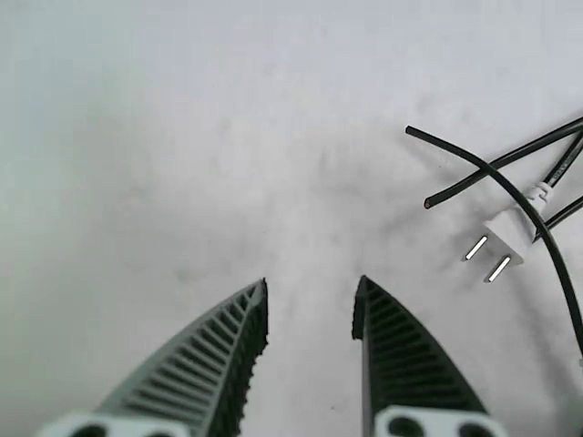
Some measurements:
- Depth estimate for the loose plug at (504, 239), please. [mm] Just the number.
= 164
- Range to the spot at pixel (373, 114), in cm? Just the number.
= 18
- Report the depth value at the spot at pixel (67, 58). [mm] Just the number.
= 197
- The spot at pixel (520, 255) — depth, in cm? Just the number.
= 16
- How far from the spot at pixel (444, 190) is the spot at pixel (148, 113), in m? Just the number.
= 0.13
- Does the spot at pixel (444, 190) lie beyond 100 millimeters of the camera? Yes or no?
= Yes.
